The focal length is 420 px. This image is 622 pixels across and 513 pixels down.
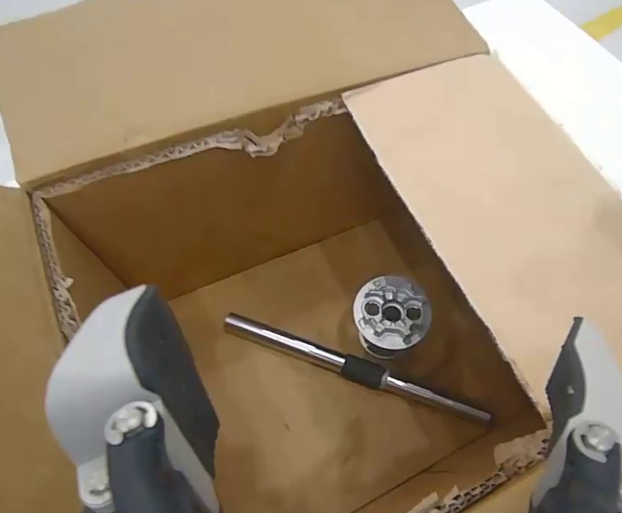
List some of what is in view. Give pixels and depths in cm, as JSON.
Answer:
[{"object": "round metal hub", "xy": [393, 315], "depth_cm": 29.7}, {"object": "dark sleeve", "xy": [357, 367], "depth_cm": 31.9}]

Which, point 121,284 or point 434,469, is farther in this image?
point 121,284

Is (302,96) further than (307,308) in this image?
No

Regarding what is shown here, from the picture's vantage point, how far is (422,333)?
29.4 centimetres

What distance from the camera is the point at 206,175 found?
10.89 inches

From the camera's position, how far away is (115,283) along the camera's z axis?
30.3 cm

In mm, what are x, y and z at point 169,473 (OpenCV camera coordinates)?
(-25, 38, 73)

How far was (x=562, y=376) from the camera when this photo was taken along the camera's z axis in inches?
3.96

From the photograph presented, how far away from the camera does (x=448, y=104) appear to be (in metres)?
0.27

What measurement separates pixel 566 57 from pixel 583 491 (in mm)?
641

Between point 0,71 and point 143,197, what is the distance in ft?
0.34

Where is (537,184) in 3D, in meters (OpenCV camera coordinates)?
(0.135, -0.044, 0.238)

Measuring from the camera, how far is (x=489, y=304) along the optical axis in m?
0.21

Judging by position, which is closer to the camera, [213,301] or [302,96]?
[302,96]

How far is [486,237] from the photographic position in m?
0.22

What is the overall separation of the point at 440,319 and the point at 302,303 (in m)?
0.12

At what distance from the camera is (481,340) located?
0.34 m

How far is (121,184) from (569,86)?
540 millimetres
